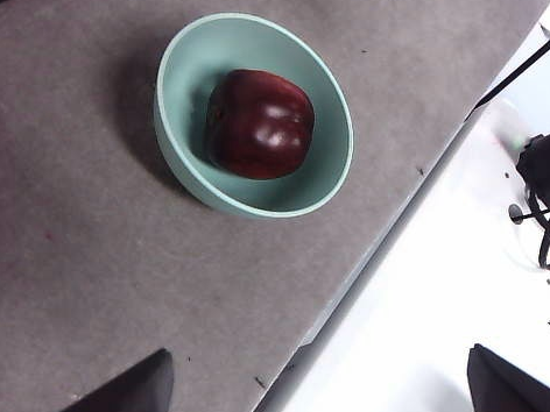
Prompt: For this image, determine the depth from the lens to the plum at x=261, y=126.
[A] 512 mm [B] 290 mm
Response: B

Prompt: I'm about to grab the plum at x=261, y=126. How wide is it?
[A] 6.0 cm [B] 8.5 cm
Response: A

